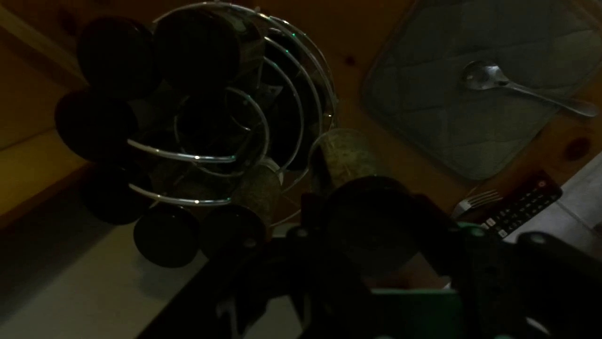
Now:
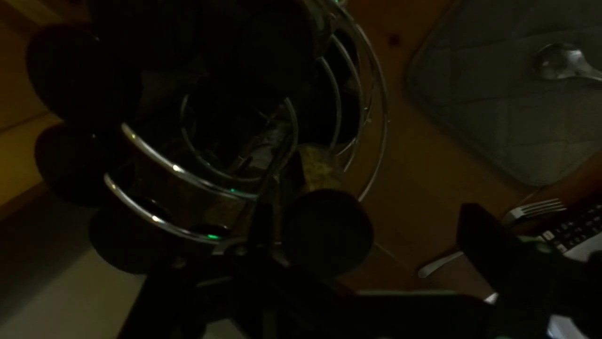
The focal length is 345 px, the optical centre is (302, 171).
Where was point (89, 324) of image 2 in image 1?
[91, 313]
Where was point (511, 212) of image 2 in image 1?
[460, 204]
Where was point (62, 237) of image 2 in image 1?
[64, 239]
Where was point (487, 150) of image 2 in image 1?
[433, 151]
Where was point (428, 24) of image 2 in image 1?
[376, 47]
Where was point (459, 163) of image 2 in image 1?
[412, 163]
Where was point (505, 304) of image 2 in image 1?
on the gripper
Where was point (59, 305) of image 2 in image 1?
[64, 296]
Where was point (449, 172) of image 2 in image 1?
[404, 171]
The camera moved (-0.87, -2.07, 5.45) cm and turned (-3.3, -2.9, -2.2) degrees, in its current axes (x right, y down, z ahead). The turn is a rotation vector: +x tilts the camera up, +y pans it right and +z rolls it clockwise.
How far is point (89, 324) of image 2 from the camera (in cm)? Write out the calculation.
In image 1: (91, 313)
Lens distortion: small
Without the rotation = (91, 313) rotated by (3.3, 2.9, 2.2) degrees = (114, 279)
Disparity in y = 279 − 324 = -45 px
Pixels from centre = 279 − 171 = 108 px
Depth = (focal length × move down − pixels from centre × move ahead) ÷ disparity = (345 × (-2.07) − 108 × 5.45) ÷ (-45) = (-714.15 − 588.6) ÷ (-45) = -1302.75 ÷ (-45) = 28.9 cm
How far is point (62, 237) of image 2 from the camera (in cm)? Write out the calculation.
In image 1: (64, 239)
Lens distortion: small
Without the rotation = (64, 239) rotated by (3.3, 2.9, 2.2) degrees = (89, 208)
Disparity in y = 208 − 237 = -29 px
Pixels from centre = 208 − 171 = 37 px
Depth = (focal length × move down − pixels from centre × move ahead) ÷ disparity = (345 × (-2.07) − 37 × 5.45) ÷ (-29) = (-714.15 − 201.65) ÷ (-29) = -915.8 ÷ (-29) = 31.6 cm
